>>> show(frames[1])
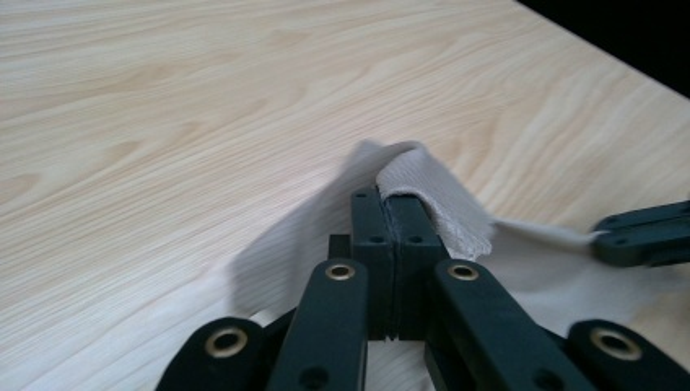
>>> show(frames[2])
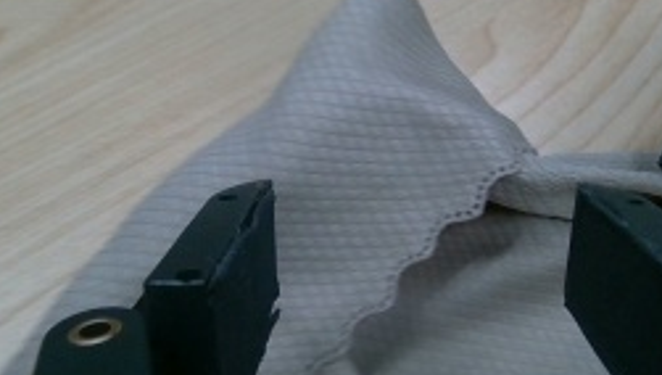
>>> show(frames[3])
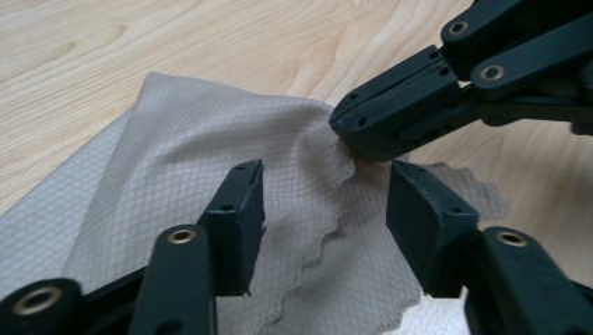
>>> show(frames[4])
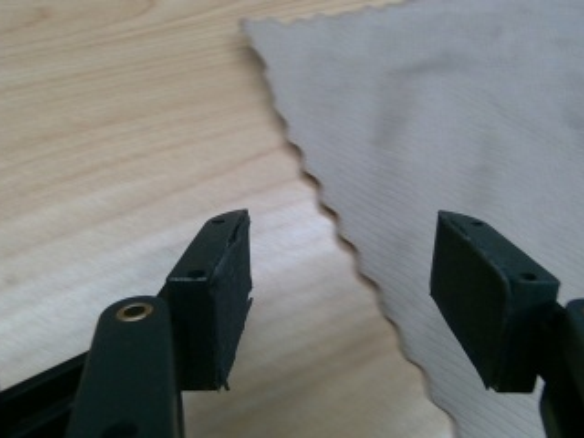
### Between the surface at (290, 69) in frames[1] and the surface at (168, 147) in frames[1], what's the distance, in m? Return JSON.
{"value_m": 0.114}

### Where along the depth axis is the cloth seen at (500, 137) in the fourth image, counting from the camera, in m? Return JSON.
{"value_m": 0.166}

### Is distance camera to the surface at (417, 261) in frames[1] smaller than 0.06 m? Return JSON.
{"value": false}

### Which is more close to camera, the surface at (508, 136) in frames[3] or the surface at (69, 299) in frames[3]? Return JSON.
{"value": "surface at (69, 299) in frames[3]"}

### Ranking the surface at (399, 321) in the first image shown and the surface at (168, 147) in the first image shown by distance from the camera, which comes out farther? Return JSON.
{"value": "surface at (168, 147) in the first image shown"}

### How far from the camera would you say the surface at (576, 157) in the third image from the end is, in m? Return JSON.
{"value_m": 0.165}

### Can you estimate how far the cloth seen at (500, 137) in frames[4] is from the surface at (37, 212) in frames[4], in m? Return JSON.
{"value_m": 0.175}

